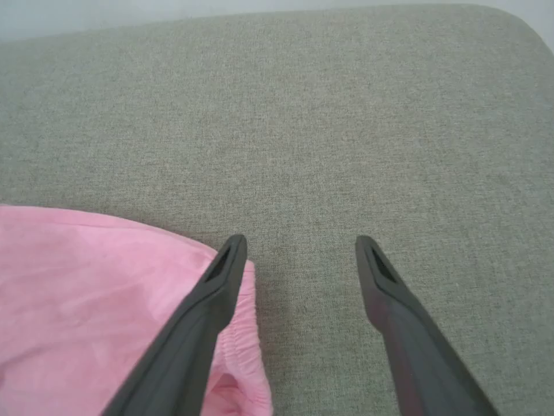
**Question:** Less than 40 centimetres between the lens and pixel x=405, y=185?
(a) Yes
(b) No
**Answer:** a

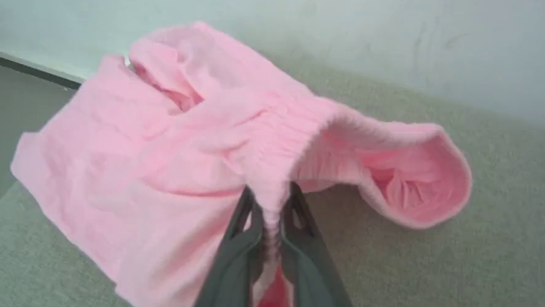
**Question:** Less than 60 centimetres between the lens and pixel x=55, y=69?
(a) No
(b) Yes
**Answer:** a

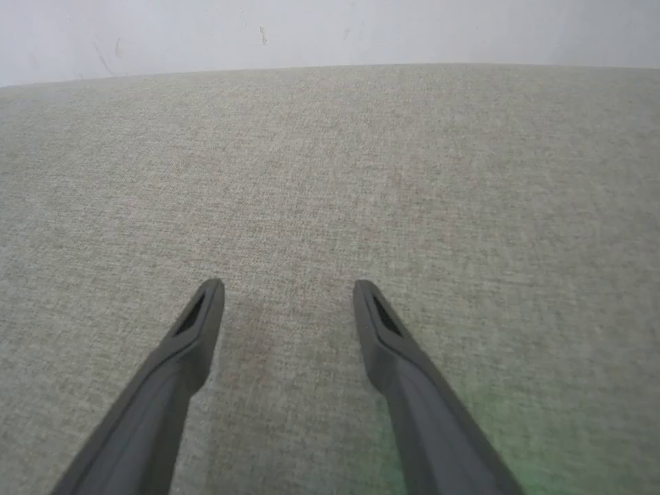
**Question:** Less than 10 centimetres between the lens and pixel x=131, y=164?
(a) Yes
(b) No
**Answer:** b

